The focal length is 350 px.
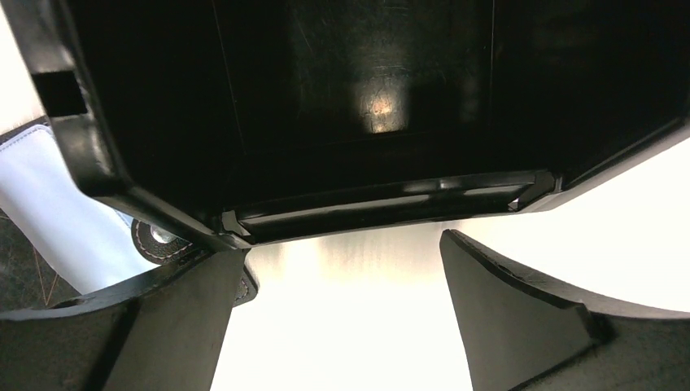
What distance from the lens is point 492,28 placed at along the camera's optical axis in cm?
12.3

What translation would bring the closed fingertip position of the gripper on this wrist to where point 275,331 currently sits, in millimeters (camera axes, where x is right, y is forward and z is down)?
(-30, 15, 47)

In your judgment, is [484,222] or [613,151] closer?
[613,151]

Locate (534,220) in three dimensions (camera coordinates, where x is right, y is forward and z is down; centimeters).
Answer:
(8.3, 15.1, 1.0)

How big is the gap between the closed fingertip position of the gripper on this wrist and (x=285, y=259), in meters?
0.03

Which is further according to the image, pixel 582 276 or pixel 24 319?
pixel 582 276

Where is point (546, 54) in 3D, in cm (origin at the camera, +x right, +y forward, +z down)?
(6.1, 10.4, -4.2)

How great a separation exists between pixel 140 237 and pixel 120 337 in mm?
67

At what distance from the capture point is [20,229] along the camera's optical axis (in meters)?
0.14

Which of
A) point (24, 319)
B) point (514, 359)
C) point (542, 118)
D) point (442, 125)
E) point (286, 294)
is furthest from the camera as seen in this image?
point (286, 294)

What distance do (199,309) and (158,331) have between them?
24mm

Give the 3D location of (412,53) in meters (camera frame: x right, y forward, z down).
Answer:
(0.025, 0.124, -0.051)

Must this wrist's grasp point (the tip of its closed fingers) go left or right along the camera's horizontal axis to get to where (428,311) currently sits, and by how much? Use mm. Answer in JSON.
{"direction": "right", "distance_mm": 42}

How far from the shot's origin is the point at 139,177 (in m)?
0.06

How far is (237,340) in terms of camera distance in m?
0.17

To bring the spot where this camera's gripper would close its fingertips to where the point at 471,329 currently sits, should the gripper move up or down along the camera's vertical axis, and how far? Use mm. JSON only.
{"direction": "down", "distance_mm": 27}

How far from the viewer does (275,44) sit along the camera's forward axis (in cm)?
12.1

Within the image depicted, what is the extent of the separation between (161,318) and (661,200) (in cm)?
19.6

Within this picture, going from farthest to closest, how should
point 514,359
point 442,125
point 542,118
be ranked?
point 442,125 → point 542,118 → point 514,359

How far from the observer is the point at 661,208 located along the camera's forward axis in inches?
6.00

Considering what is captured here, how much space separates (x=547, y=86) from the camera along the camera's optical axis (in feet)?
0.35

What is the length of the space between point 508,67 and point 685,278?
0.14m

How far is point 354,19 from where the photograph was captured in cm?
12.0

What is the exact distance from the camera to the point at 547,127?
0.353 feet

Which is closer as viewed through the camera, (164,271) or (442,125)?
(164,271)

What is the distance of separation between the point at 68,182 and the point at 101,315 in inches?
3.73

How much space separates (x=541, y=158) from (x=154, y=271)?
121 mm
